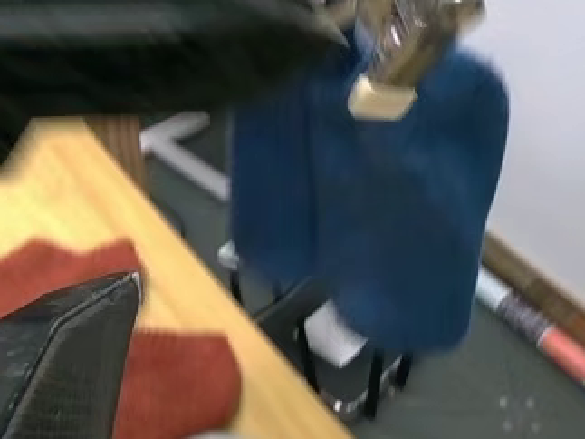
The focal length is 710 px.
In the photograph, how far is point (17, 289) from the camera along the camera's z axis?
0.41 meters

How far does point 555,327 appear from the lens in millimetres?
1246

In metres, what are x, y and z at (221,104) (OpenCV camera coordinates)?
(-0.013, -0.022, 0.134)

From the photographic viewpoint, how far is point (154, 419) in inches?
13.25

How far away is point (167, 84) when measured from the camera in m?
0.13

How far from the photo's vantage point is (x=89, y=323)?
8.6cm

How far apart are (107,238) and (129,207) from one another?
3.4cm

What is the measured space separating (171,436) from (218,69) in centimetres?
24.0

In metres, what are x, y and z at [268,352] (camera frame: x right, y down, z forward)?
(-0.012, 0.071, 0.379)

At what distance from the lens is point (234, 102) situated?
0.14 meters

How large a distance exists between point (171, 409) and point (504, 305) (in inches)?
41.44

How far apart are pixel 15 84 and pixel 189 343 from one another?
264 mm

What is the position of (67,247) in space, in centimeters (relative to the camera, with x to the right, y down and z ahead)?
(-13.7, 1.7, 44.3)

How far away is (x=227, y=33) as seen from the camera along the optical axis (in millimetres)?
127

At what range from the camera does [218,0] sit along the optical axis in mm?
129

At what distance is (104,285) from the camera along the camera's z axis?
0.10 metres
